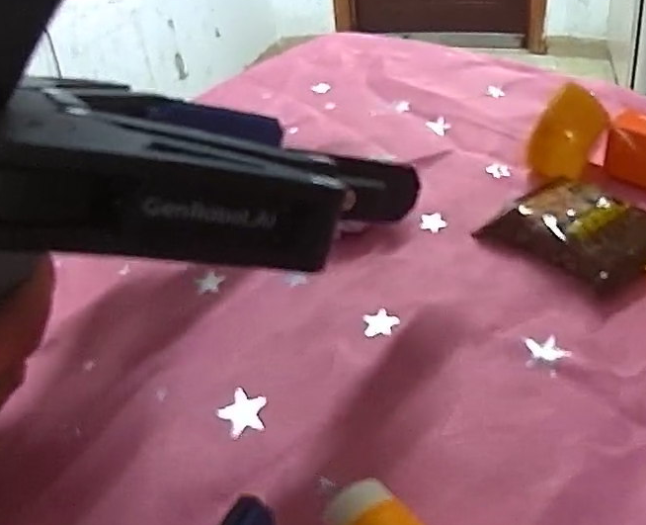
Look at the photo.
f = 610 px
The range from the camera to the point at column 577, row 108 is 22.1 cm.
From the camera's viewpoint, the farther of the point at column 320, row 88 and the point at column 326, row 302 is the point at column 320, row 88.
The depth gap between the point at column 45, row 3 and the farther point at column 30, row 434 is 7.7 cm.
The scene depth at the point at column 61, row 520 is 15.4 cm.
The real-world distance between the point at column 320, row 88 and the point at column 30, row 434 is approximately 24.9 cm.
